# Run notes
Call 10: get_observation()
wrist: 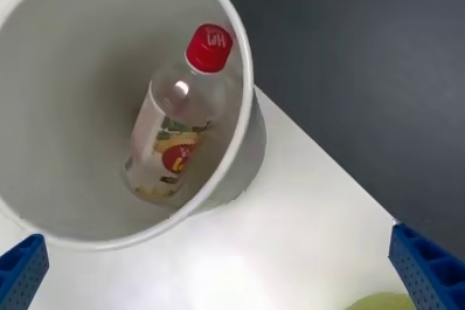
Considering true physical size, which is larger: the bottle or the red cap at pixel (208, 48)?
the bottle

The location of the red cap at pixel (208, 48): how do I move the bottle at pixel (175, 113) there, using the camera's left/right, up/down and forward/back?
right: 2.7 centimeters, up: 4.7 centimeters and back: 3.5 centimeters

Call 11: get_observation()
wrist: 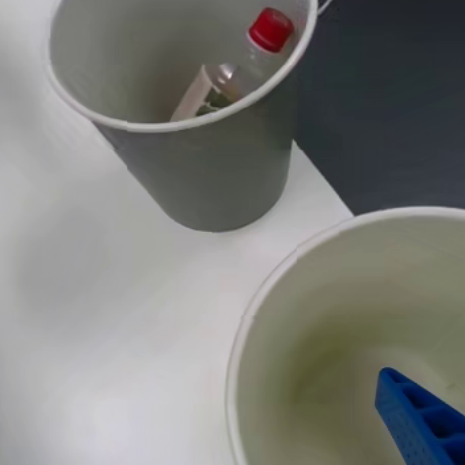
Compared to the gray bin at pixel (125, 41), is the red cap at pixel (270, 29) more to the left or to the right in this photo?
right

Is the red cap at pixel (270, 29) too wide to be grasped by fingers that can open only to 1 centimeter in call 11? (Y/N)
Y

